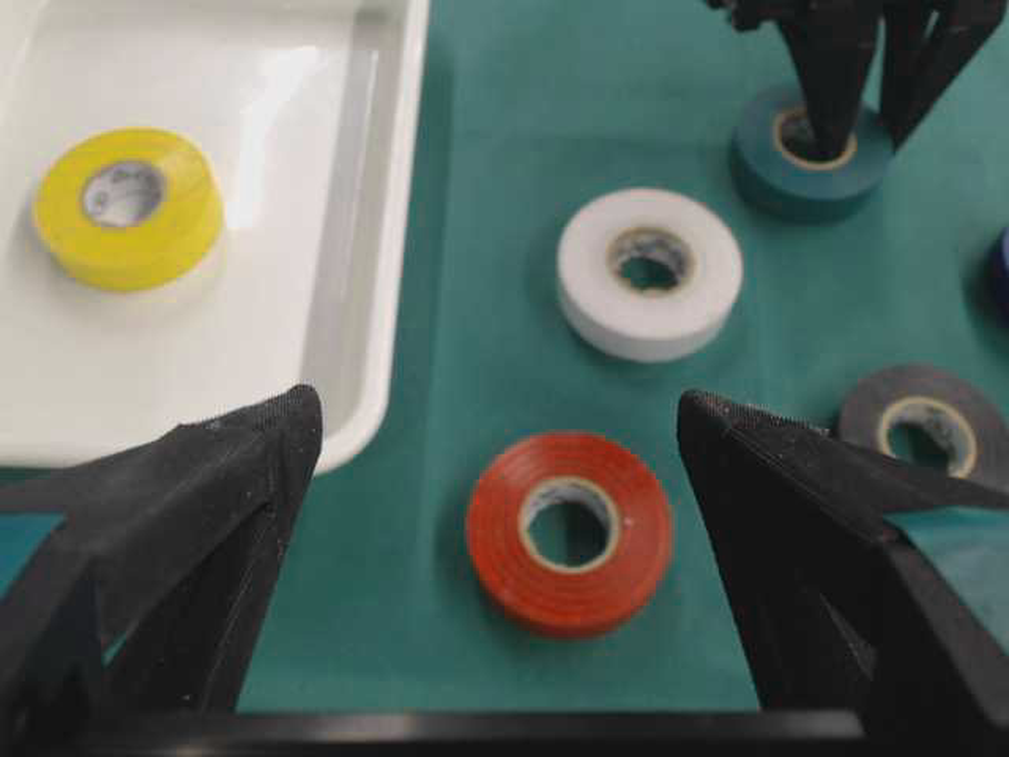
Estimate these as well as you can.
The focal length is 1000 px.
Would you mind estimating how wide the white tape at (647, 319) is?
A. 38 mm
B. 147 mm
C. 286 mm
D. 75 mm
D
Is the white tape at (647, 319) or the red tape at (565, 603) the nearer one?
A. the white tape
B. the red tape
B
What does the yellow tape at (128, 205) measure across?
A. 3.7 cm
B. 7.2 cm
B
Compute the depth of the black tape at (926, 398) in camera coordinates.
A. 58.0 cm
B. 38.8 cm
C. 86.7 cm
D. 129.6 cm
B
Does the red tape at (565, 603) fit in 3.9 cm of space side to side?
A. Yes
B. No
B
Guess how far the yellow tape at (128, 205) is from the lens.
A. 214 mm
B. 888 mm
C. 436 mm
C
